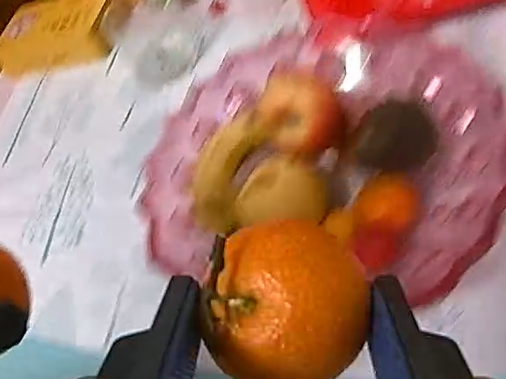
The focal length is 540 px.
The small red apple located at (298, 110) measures 5.6 cm across.
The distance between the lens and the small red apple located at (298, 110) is 37.7 cm.
